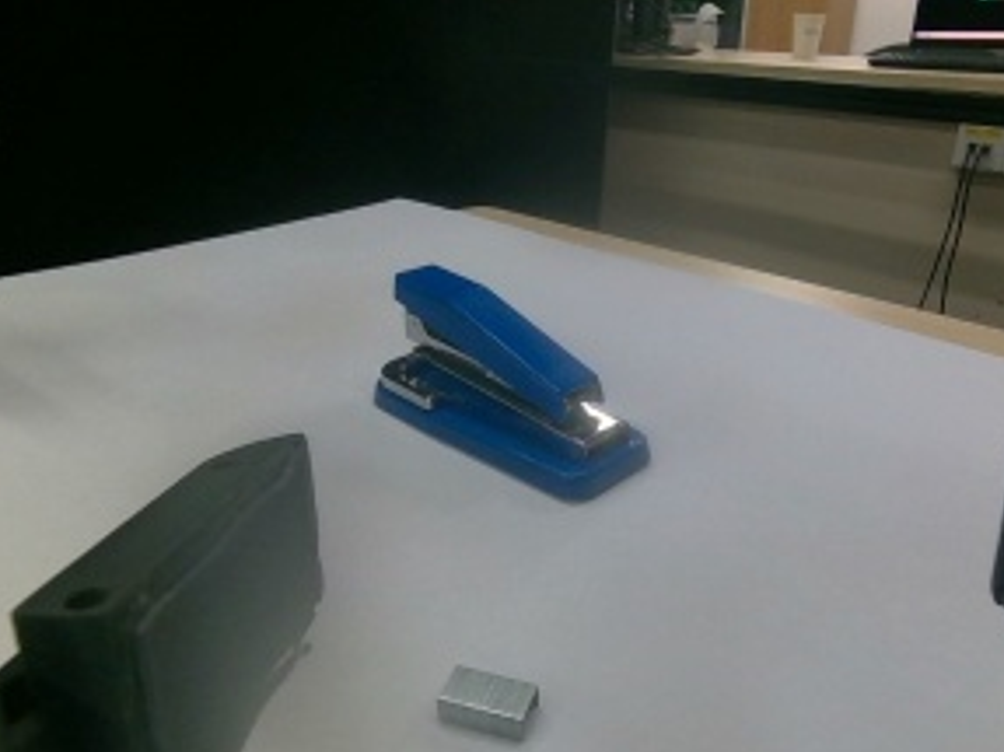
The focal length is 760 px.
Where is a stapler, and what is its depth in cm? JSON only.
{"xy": [488, 386], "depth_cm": 32.2}
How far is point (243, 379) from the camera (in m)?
0.381
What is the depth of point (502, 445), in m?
0.306
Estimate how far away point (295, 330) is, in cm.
43.7
